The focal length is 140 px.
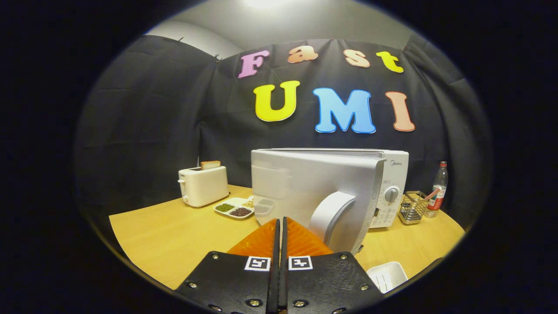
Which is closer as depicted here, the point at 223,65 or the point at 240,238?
the point at 240,238

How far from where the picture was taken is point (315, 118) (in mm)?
715

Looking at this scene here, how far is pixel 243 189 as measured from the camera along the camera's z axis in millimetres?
776

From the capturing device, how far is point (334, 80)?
0.68m

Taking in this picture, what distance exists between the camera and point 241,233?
0.32 metres

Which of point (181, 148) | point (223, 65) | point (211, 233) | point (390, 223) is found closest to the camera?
point (390, 223)

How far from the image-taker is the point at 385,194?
25.6cm

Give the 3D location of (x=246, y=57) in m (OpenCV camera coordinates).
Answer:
(-0.322, -1.037, 0.874)

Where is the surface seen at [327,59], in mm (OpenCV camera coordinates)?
(298, -808, 687)

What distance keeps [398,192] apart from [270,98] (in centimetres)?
84.0

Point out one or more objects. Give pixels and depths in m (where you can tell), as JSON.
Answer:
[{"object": "bottle", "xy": [436, 203]}, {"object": "food tray", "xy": [234, 207], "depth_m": 0.471}, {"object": "wire basket", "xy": [412, 206]}, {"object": "toaster", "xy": [203, 185], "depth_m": 0.494}, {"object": "counter", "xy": [174, 235], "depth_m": 0.247}, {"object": "microwave door", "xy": [305, 183]}]

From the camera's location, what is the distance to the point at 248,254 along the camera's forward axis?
7.5 centimetres

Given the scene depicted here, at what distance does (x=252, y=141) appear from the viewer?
829 millimetres

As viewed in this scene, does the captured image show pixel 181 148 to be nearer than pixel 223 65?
Yes

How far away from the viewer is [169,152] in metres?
0.71

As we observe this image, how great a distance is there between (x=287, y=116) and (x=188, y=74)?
91.7cm

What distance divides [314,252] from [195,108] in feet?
3.82

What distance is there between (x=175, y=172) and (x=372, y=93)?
1350mm
